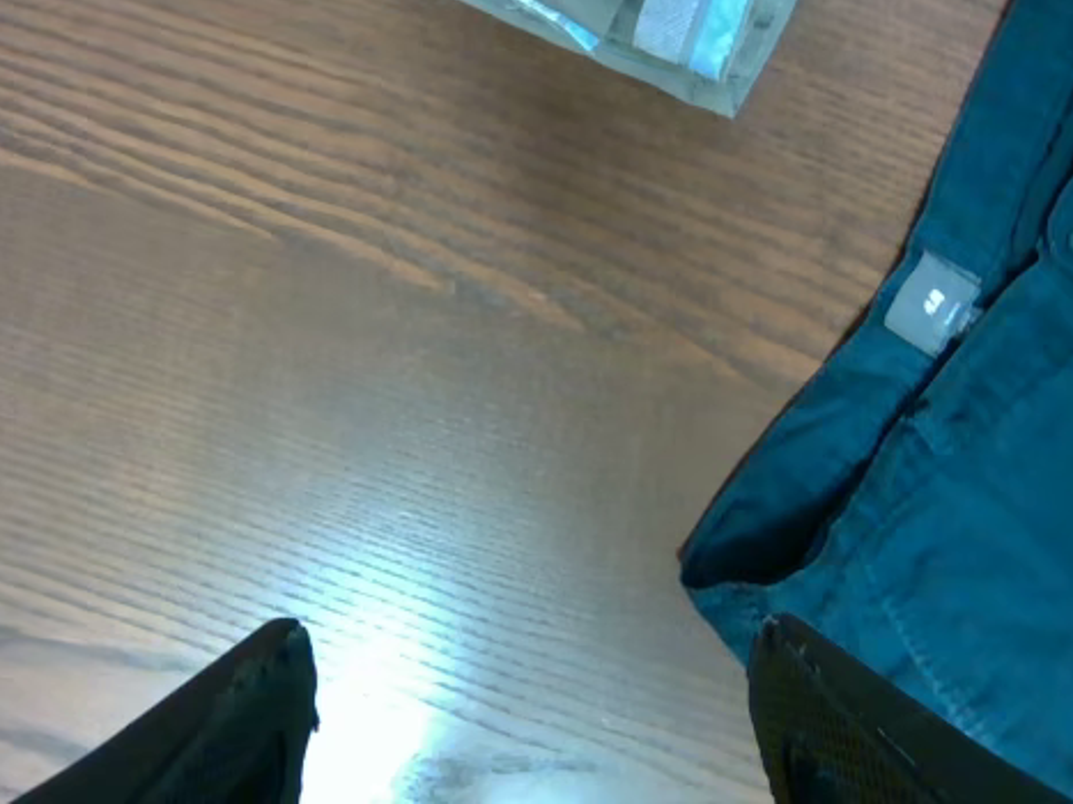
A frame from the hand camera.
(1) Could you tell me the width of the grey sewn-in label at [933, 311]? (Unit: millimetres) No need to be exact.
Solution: It's about 35 mm across.
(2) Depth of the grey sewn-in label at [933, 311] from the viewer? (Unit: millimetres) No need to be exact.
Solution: Looks like 328 mm.
